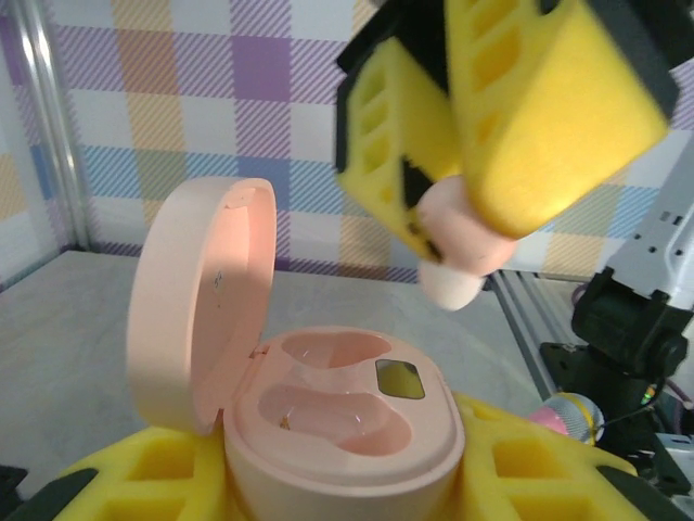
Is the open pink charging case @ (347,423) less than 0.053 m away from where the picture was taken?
no
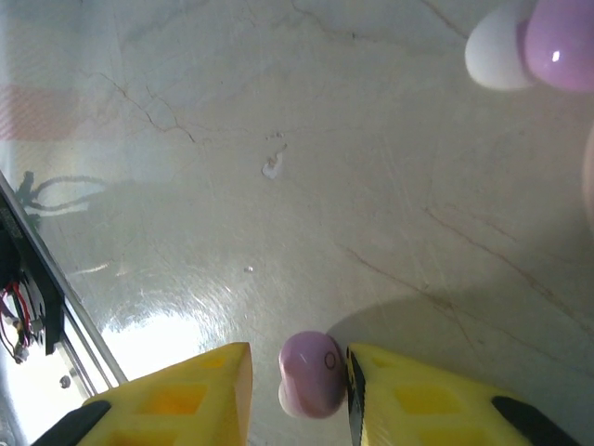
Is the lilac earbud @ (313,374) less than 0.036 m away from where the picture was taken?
no
